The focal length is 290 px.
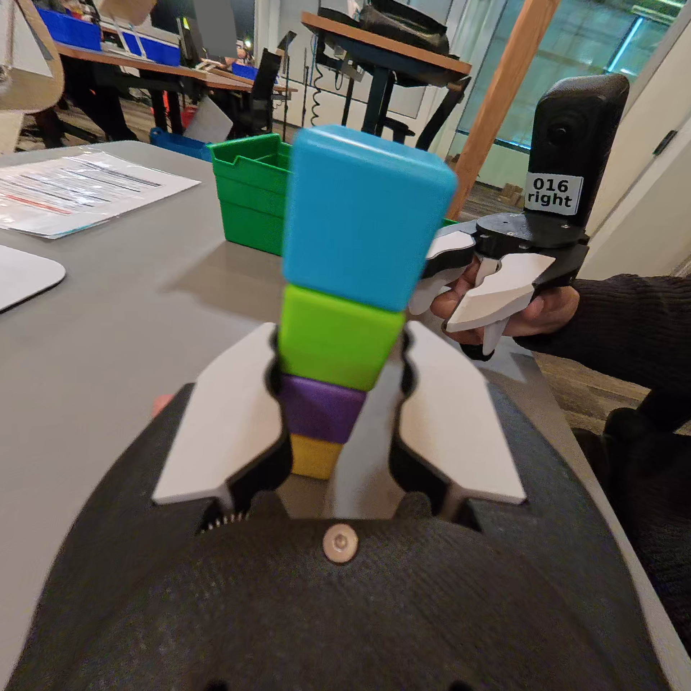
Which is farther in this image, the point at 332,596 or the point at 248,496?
the point at 248,496

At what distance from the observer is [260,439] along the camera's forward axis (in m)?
0.073

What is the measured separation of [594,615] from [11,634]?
0.188 metres

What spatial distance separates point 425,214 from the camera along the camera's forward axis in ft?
0.237

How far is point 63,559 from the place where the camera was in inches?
2.01

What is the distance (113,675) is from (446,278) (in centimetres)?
24.6

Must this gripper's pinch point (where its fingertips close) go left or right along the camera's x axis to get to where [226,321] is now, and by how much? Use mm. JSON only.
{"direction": "left", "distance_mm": 107}

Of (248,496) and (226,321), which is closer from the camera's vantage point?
(248,496)

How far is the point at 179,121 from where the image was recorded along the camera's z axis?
263.9 cm

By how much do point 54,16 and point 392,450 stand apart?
8.433 feet

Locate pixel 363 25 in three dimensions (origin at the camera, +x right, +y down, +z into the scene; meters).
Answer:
(0.078, -1.376, 1.246)

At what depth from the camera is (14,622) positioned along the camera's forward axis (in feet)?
0.363

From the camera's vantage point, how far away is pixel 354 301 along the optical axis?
92mm

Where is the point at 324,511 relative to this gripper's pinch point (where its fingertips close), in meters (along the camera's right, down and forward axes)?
(-0.010, 0.104, 0.021)

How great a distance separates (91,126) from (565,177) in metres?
4.202

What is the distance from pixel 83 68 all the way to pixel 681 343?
261.6 centimetres

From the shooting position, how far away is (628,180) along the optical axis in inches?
94.07

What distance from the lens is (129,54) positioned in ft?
6.085

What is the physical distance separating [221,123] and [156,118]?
51.6 centimetres

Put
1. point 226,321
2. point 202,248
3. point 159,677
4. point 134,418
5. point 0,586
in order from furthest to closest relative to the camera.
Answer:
point 202,248, point 226,321, point 134,418, point 0,586, point 159,677

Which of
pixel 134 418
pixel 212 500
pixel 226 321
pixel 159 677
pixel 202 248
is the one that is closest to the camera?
pixel 159 677

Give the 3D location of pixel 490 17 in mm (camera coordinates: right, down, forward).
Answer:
(2086, -4719, 4175)

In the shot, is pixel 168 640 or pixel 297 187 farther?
pixel 297 187

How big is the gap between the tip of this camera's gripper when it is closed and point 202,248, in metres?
0.286

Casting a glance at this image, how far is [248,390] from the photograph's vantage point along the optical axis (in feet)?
0.287

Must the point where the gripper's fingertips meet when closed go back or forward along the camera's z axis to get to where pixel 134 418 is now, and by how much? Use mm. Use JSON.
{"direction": "forward", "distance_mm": 35}

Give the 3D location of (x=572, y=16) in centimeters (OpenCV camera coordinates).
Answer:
(311.1, -450.6, 396.9)
